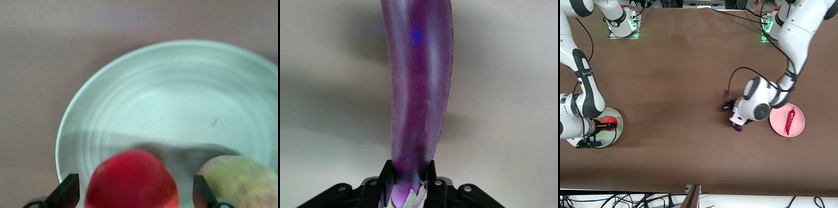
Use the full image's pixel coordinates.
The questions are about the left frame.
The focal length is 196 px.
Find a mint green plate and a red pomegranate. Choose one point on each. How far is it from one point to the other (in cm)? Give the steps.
Mint green plate: pixel (190, 93), depth ≈ 16.9 cm
Red pomegranate: pixel (132, 191), depth ≈ 13.0 cm
Offset in the image plane ≈ 8.3 cm
Depth offset = 16.9 - 13.0 = 3.9 cm
Total distance = √(offset in the image plane² + depth offset²) = √(8.3² + 3.9²) = 9.2 cm
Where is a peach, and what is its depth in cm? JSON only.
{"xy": [245, 186], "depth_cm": 13.6}
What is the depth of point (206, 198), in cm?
11.5
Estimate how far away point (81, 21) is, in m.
0.161
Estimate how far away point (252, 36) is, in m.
0.156
